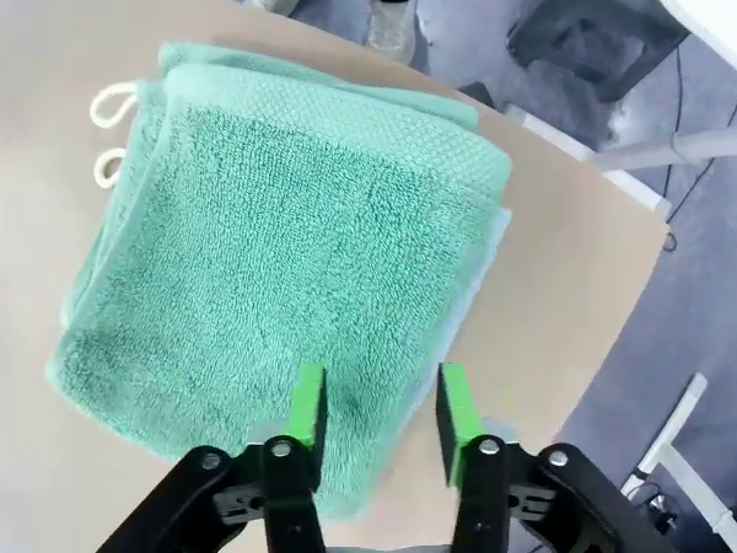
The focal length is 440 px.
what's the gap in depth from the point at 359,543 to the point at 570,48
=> Looks like 66.1 cm.
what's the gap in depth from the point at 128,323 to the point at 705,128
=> Looks like 78.3 cm.
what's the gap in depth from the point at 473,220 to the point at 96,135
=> Looks like 7.8 cm.
